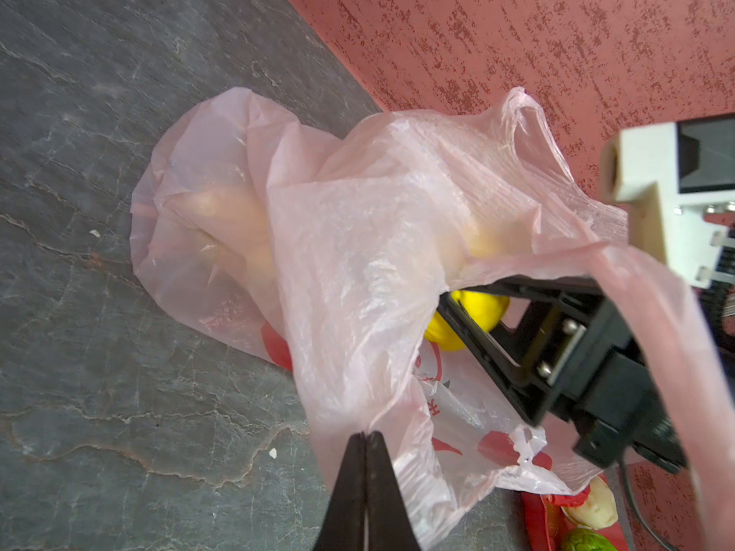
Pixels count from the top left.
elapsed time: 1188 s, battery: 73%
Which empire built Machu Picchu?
The Inca Empire

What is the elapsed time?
The elapsed time is 1188 s.

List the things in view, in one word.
Bag

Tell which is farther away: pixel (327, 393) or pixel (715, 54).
pixel (715, 54)

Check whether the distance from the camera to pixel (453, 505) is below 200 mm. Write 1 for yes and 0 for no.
1

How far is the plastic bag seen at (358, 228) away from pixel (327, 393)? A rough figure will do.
51 mm

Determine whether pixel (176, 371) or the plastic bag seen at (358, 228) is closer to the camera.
the plastic bag seen at (358, 228)

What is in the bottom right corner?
A red container holding colourful items

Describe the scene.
A thin, pale pink plastic bag lies on a dark grey, marble-patterned surface, with a yellow object showing through its opening. A black and white robotic gripper reaches into the bag from the right, and the dark tips of another gripper show at the bottom edge. A reddish, speckled surface fills the upper right, and a red container with colourful items sits in the lower right corner.

